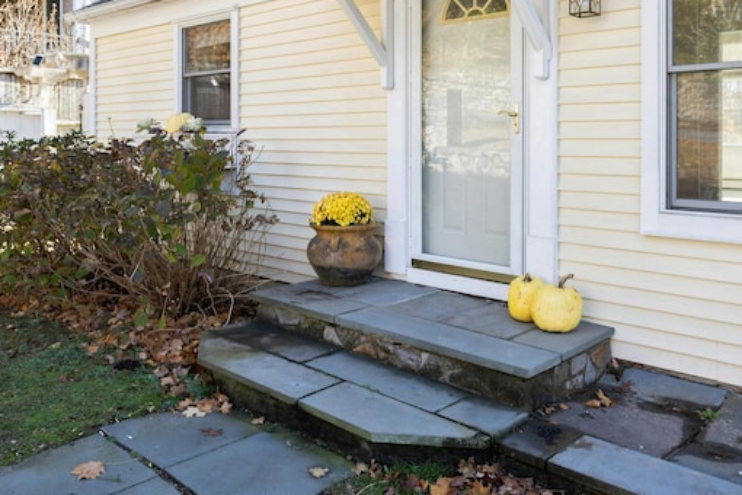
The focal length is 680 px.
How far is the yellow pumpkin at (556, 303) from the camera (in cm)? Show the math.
Opposite edges: (564, 274), (564, 333)
Real span: about 30.1 cm
Span in the image = 333 - 274 = 59 px
Depth = focal length * real span / span in the image = 680 * 30.1 / 59 = 346.9 cm
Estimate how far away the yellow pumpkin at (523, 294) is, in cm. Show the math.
Opposite edges: (529, 274), (515, 320)
Real span: about 25.8 cm
Span in the image = sqrt((529 - 515)^2 + (320 - 274)^2) = 48 px
Depth = focal length * real span / span in the image = 680 * 25.8 / 48 = 365.5 cm
